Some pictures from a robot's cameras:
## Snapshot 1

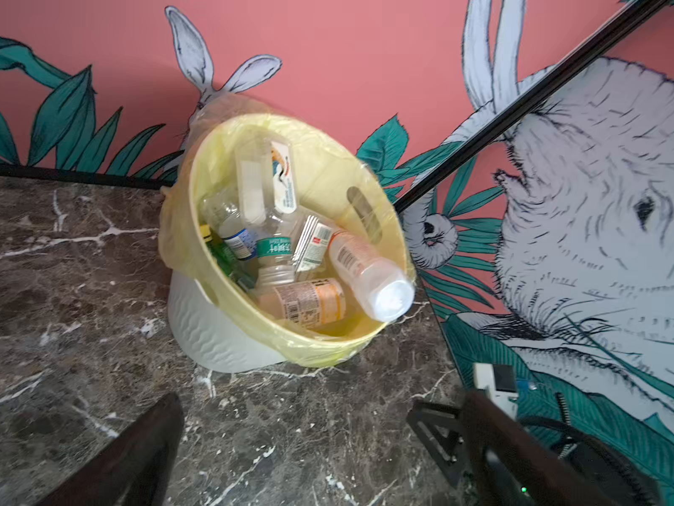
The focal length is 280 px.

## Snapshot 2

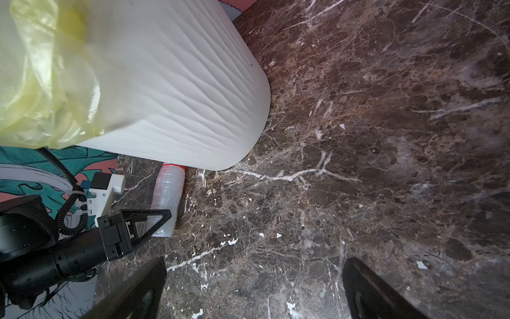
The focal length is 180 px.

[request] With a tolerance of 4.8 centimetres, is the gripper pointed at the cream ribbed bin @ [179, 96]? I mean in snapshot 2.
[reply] no
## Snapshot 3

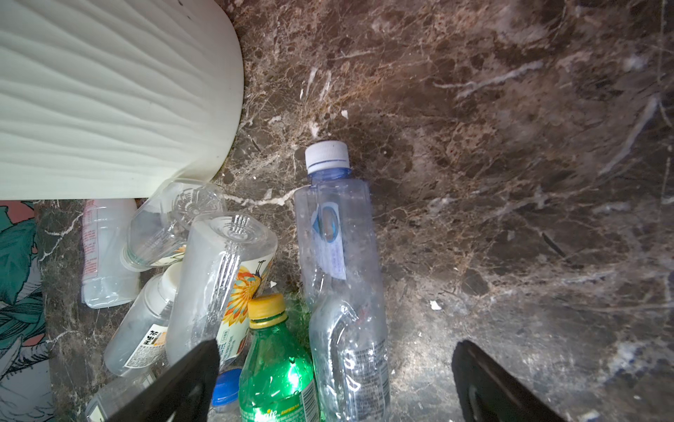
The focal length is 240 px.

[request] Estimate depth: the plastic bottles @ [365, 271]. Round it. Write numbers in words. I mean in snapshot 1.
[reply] twenty-nine centimetres
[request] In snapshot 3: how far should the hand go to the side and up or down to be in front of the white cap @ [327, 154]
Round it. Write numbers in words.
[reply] left by one centimetre; up by five centimetres
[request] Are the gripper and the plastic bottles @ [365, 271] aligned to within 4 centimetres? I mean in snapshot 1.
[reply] no
